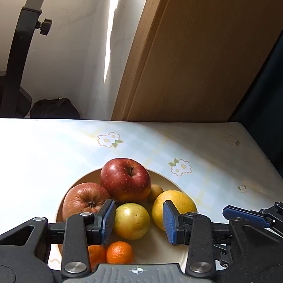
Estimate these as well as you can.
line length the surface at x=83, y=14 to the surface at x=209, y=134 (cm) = 72.3
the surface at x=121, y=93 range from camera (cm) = 45.6
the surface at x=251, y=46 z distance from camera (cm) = 40.0
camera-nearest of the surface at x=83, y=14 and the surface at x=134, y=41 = surface at x=134, y=41
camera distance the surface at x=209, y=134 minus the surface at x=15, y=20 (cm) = -17.0
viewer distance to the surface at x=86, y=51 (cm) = 90.8
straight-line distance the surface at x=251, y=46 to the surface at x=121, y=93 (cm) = 31.3
